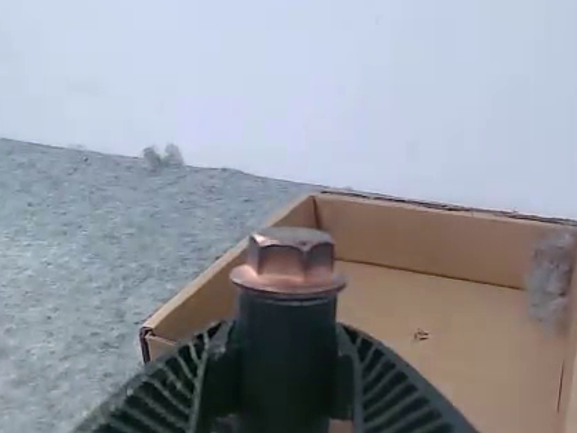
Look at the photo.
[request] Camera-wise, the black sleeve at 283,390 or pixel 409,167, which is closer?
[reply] In this photo, of the black sleeve at 283,390 and pixel 409,167, the one closer to the camera is the black sleeve at 283,390.
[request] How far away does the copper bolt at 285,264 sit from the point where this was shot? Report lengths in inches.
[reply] Measured from the camera, the copper bolt at 285,264 is 4.2 inches away.
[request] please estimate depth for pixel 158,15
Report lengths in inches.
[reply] As far as I can tell, pixel 158,15 is 19.5 inches from the camera.
